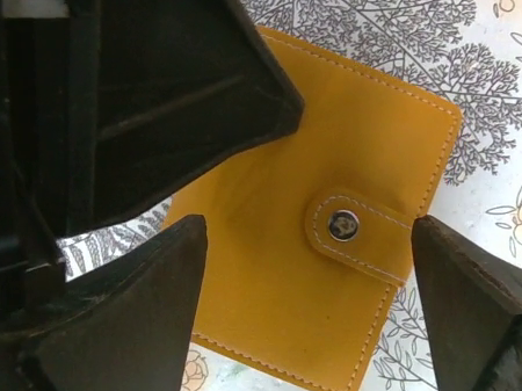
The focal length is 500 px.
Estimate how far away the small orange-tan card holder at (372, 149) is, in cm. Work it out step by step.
Real size ≈ 10.5 cm
Edge pixels: (239, 361), (362, 64)
Apparent size = √((362 - 239)² + (361 - 64)²) = 321 px
Depth = focal length · real size / apparent size = 500 · 10.5 / 321 = 16.4 cm
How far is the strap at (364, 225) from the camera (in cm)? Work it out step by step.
Real size ≈ 2.2 cm
Edge pixels: (347, 264), (375, 202)
Apparent size = √((375 - 347)² + (264 - 202)²) = 68 px
Depth = focal length · real size / apparent size = 500 · 2.2 / 68 = 16.2 cm
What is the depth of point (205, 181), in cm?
16.3
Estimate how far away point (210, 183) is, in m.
0.163
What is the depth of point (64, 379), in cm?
6.6
